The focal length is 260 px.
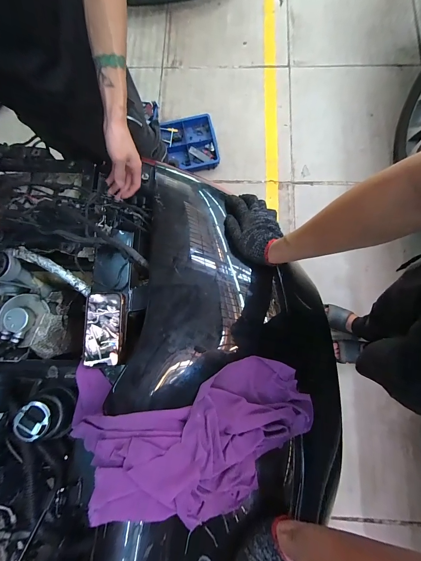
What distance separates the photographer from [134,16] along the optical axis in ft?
5.753

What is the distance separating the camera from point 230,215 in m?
0.569

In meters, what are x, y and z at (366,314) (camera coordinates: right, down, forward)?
(0.725, 0.161, 1.213)

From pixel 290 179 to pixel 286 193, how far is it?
8.4 centimetres

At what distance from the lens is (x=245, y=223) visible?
54.4 cm

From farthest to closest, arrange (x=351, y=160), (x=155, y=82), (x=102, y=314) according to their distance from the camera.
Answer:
(x=155, y=82), (x=351, y=160), (x=102, y=314)

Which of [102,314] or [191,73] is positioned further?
[191,73]

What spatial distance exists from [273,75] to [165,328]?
1.866 metres

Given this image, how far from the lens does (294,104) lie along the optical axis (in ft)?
5.256

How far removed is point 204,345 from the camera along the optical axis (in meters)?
0.487

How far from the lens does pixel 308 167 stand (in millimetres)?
1510

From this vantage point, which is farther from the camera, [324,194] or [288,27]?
[288,27]

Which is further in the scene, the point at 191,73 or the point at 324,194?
the point at 191,73

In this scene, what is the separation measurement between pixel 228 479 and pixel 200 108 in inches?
73.33

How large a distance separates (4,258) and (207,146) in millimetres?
1271

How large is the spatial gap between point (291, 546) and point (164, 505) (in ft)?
0.632

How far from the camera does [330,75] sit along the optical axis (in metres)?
1.619

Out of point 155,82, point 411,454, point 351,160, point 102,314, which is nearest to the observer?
point 102,314

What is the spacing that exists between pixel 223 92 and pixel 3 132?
53.80 inches

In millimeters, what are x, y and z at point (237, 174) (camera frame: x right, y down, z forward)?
(158, -607, 1495)

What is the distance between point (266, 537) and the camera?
404mm

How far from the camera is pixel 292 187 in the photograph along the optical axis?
1.487 metres

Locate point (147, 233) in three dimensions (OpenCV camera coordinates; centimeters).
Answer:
(-14.4, -10.9, 59.9)
